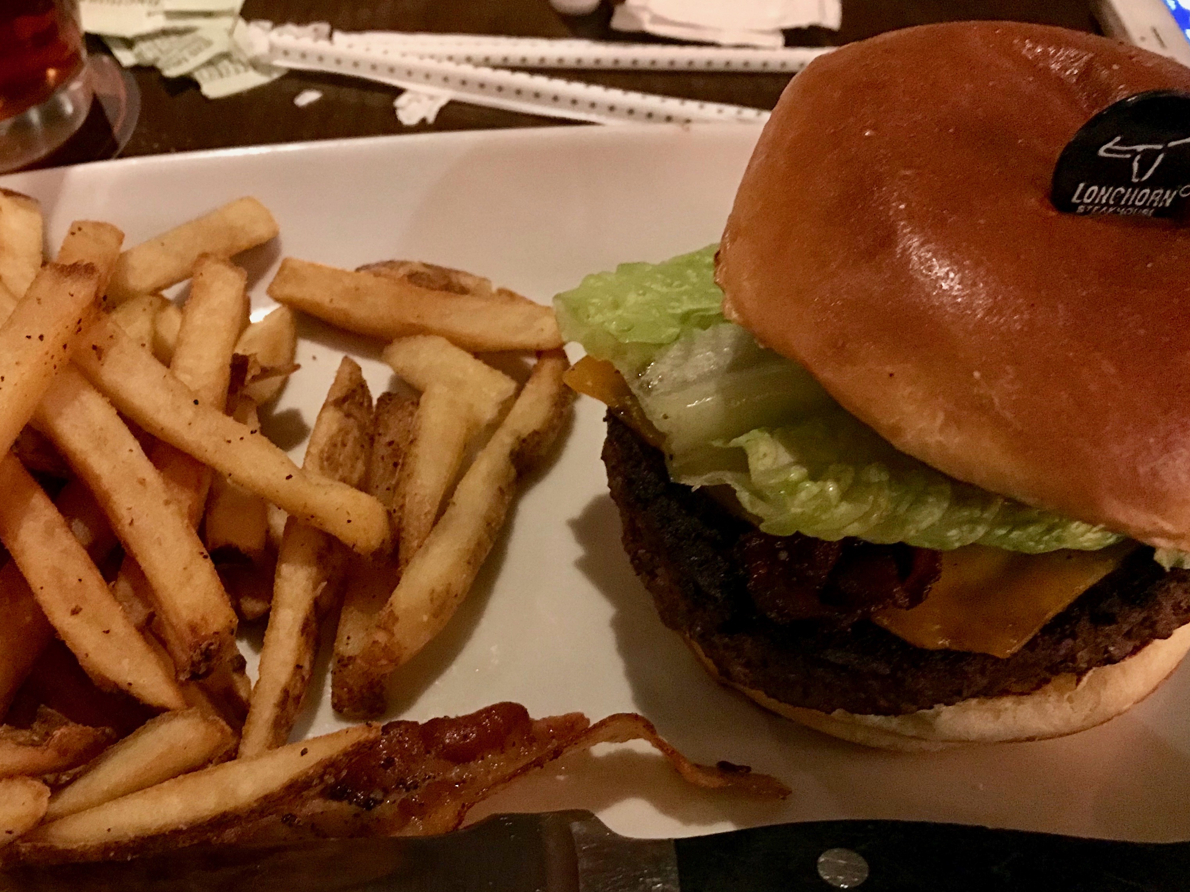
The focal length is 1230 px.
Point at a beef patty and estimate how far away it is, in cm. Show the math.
Pixel: (857, 650)
Edge pixels: (630, 560), (1174, 631)
Size in the image = sqrt((1174 - 630)**2 + (631 - 560)**2) = 549 px
True size ~ 10.8 cm
Depth = focal length * true size / size in the image = 1230 * 10.8 / 549 = 24.2 cm
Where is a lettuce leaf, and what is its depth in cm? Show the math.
Pixel: (881, 494)
Edge pixels: (682, 481), (1118, 541)
Size in the image = sqrt((1118 - 682)**2 + (541 - 481)**2) = 440 px
True size ~ 7.9 cm
Depth = focal length * true size / size in the image = 1230 * 7.9 / 440 = 22.1 cm
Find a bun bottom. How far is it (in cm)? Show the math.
Pixel: (1005, 713)
Edge pixels: (717, 680), (1181, 661)
Size in the image = sqrt((1181 - 717)**2 + (680 - 661)**2) = 464 px
True size ~ 9.4 cm
Depth = focal length * true size / size in the image = 1230 * 9.4 / 464 = 24.9 cm
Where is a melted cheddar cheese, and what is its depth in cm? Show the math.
Pixel: (996, 596)
Edge pixels: (880, 625), (1132, 546)
Size in the image = sqrt((1132 - 880)**2 + (625 - 546)**2) = 264 px
True size ~ 4.9 cm
Depth = focal length * true size / size in the image = 1230 * 4.9 / 264 = 22.8 cm
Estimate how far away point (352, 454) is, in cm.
27.5
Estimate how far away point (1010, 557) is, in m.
0.230
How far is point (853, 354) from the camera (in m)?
0.216
